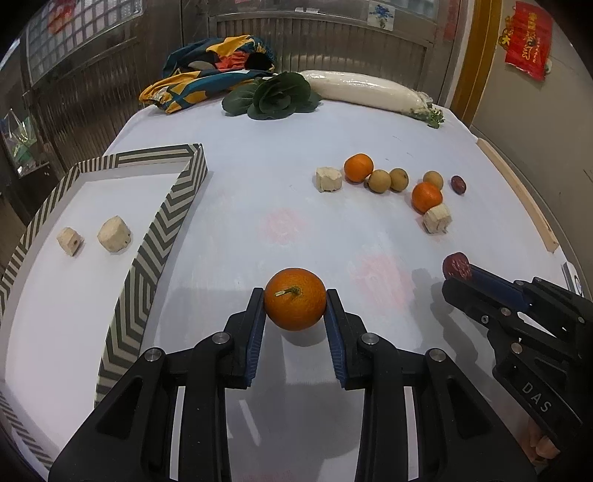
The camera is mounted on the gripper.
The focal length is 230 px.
Which side of the date do I nudge, left or right, so it ends up closer to the middle of the image?
Answer:
right
If the gripper drifted off the date and ended up over the orange tangerine at (x=295, y=299), which way did it drift, left or right?
Answer:
left
